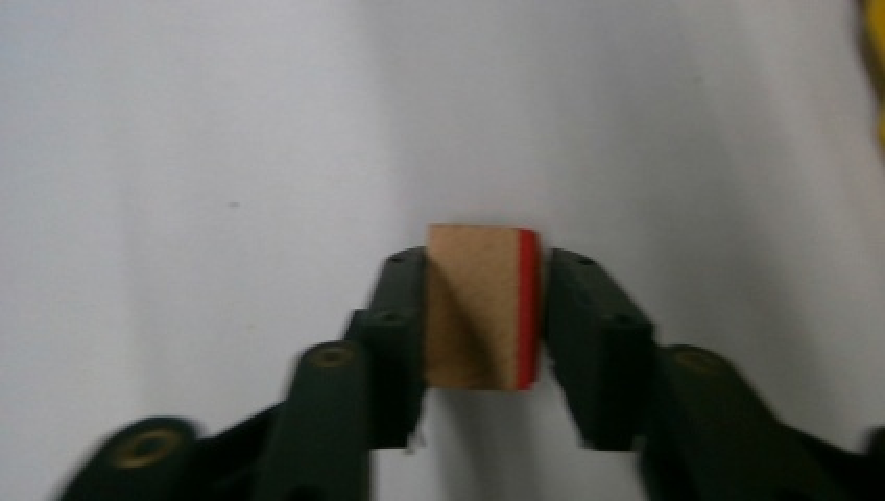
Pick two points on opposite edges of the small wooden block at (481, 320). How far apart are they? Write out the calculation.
Physical span ≈ 2.9 cm
Edges: (480, 388), (484, 225)
Span in pixels = sqrt((484 - 480)^2 + (388 - 225)^2) = 163 px
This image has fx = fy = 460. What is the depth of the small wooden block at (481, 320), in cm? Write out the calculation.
Distance = focal length * physical span / span in pixels = 460 * 2.9 / 163 = 8.2 cm
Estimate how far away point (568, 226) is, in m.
0.114
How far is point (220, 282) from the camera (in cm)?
11.9
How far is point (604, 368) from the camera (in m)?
0.067
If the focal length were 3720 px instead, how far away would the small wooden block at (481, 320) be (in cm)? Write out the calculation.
Distance = focal length * physical span / span in pixels = 3720 * 2.9 / 163 = 66.2 cm
